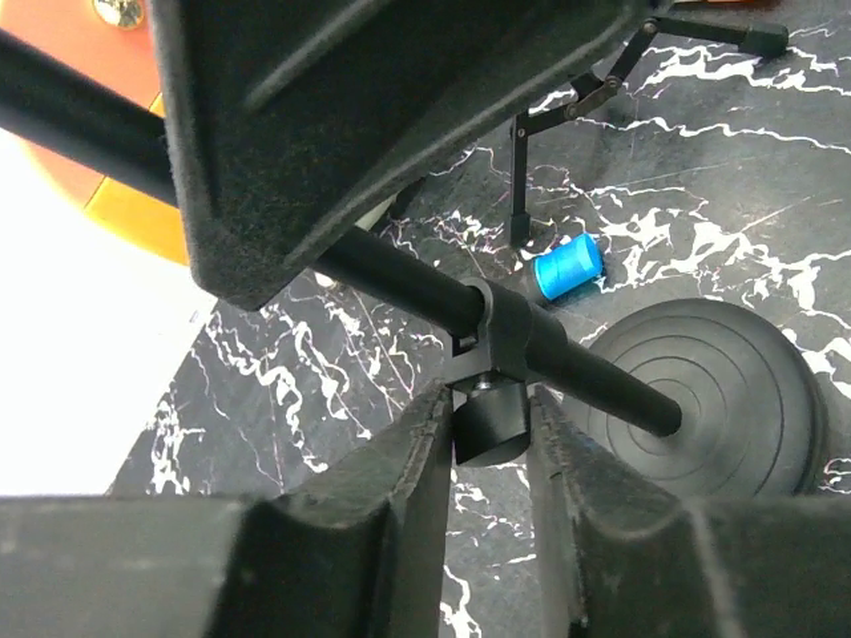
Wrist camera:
Need to know how long the small blue cylinder is before moving on. No need to be exact.
Answer: ~4 cm
Planning a pinch grasp: is the small blue cylinder narrower than the 1 cm finger gap?
Answer: No
Say the depth of the small black tripod at x=757, y=39. No need to be exact.
Answer: ~28 cm
what depth is the small blue cylinder at
No need to be exact.
Answer: ~30 cm
